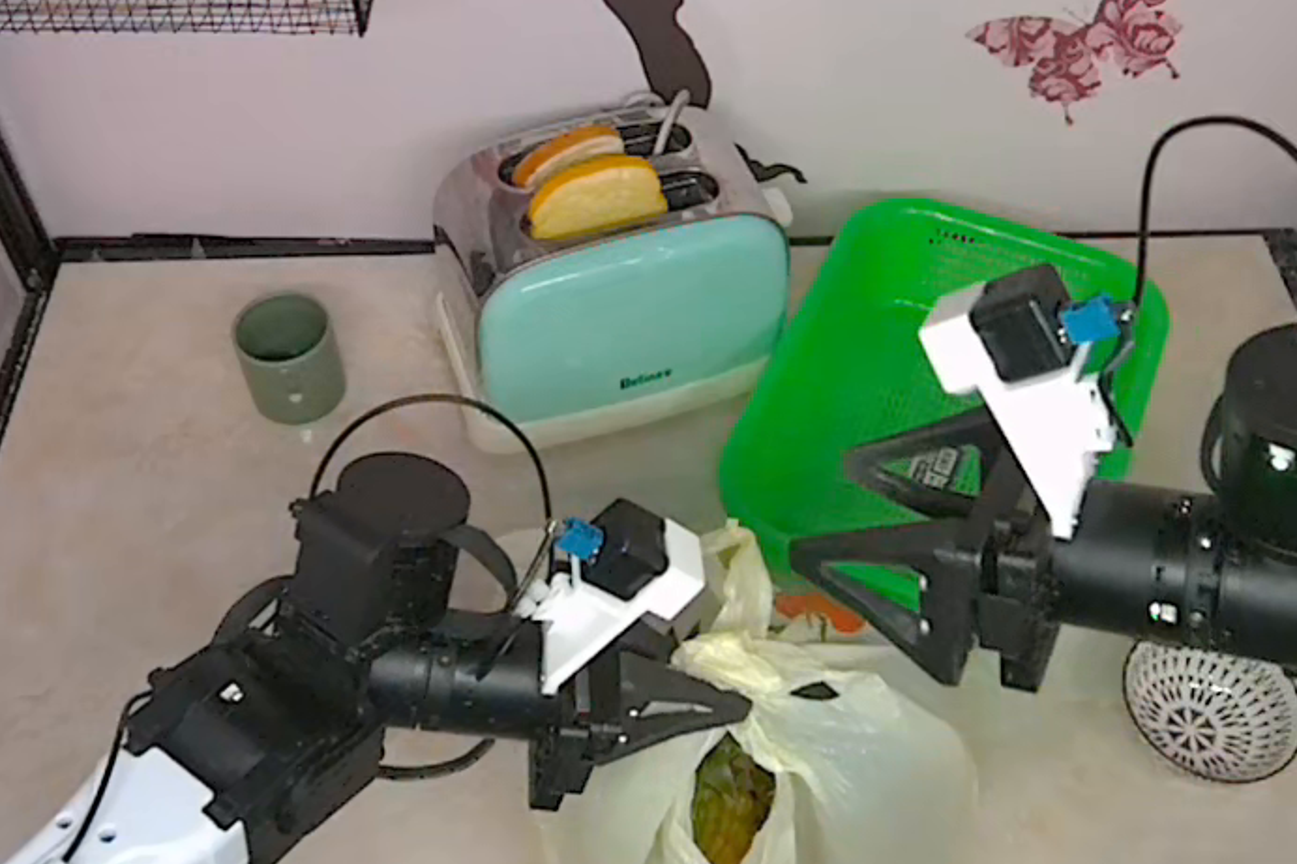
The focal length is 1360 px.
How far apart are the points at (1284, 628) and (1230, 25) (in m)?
0.80
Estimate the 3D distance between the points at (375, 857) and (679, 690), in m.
0.38
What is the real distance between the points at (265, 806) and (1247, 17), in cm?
99.3
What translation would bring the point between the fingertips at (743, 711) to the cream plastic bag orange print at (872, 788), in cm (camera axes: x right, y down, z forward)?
6.2, 3.7, 0.0
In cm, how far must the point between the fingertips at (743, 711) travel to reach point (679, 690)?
4.6
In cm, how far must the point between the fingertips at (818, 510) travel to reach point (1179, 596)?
14.6
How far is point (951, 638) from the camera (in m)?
0.50
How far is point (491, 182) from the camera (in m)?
1.02
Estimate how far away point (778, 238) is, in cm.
102.4
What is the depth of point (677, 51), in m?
1.13
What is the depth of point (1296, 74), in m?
1.15
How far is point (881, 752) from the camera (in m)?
0.65
